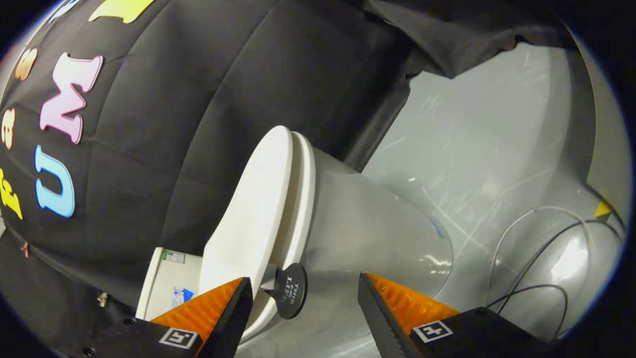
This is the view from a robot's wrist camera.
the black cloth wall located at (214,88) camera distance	577 millimeters
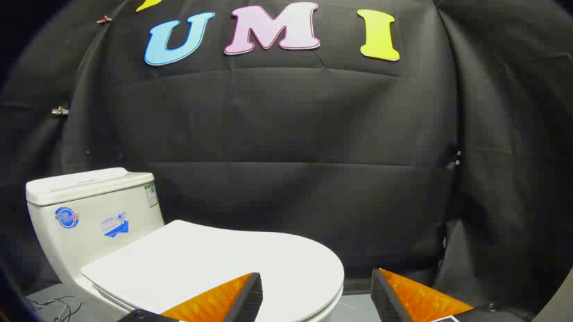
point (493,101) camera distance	540 millimeters
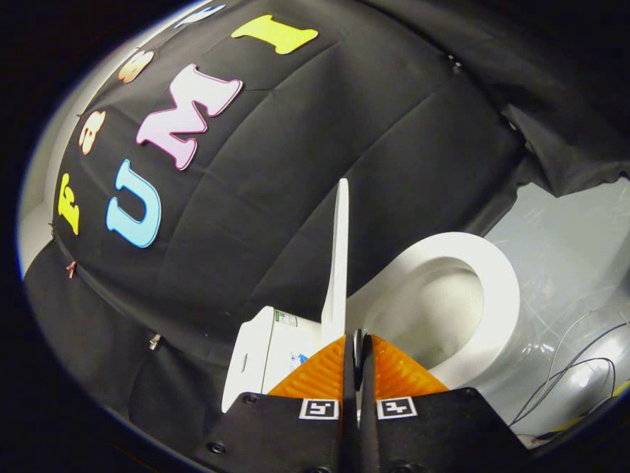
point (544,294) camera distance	378 millimeters
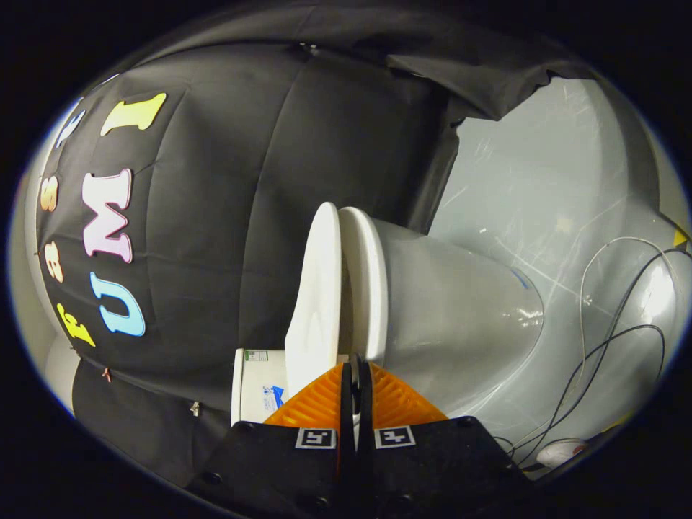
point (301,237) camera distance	701 millimeters
